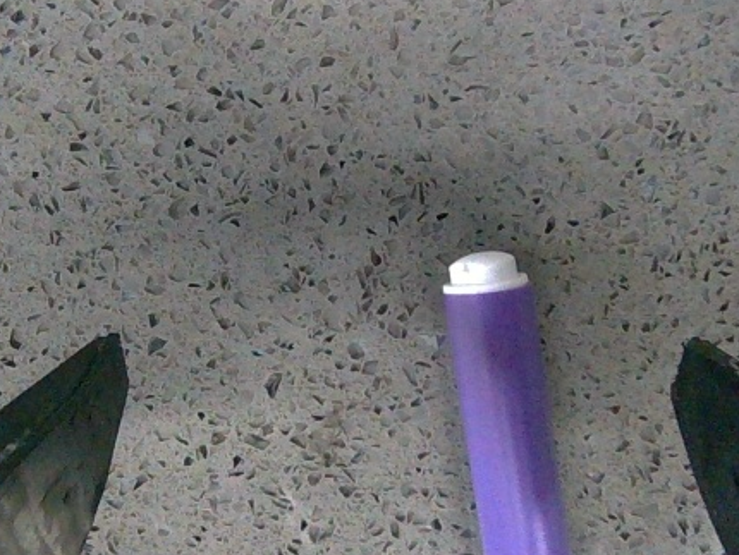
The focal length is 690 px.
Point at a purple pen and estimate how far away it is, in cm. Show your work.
Position in the image: (488, 296)
Edge pixels: (467, 447), (551, 434)
Size in the image = sqrt((551 - 467)^2 + (447 - 434)^2) = 85 px
True size ≈ 1.4 cm
Depth = focal length * true size / size in the image = 690 * 1.4 / 85 = 11.4 cm
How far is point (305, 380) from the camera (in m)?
0.127
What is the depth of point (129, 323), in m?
0.128
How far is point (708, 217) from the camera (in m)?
0.127
